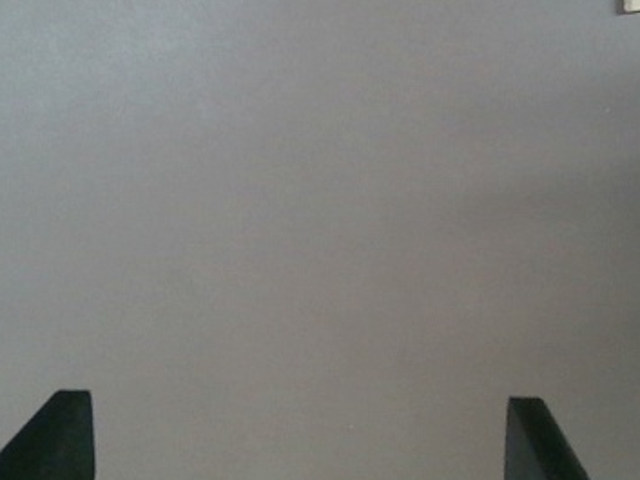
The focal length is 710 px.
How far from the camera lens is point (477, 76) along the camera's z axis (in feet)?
1.976

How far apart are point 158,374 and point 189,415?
0.168 ft

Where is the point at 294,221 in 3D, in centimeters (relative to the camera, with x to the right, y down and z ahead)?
(-2.3, -1.8, 64.5)

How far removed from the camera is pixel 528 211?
2.073 feet

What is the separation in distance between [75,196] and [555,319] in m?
0.458

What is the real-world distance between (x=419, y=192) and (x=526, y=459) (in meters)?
0.505

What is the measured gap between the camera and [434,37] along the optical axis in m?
0.595

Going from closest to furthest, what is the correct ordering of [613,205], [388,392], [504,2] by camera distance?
[504,2] < [613,205] < [388,392]

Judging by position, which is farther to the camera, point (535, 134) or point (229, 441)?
point (229, 441)

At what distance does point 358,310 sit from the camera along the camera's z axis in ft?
2.180

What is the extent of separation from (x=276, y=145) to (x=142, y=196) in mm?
132

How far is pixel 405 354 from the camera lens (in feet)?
2.211

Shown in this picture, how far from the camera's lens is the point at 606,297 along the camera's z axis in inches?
25.57

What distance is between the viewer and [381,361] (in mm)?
677

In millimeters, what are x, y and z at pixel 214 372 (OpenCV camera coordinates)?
(-99, 124, 687)

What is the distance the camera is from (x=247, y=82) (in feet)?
2.014

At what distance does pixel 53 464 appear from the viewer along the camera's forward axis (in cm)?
13.7

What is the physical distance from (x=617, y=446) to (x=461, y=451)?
15.1 centimetres

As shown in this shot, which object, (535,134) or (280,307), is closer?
(535,134)

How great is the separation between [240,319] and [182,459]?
0.514 ft

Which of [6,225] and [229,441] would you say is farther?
[229,441]

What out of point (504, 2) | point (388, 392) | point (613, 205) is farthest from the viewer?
point (388, 392)

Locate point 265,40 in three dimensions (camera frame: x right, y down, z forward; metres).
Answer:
(-0.047, -0.175, 0.603)
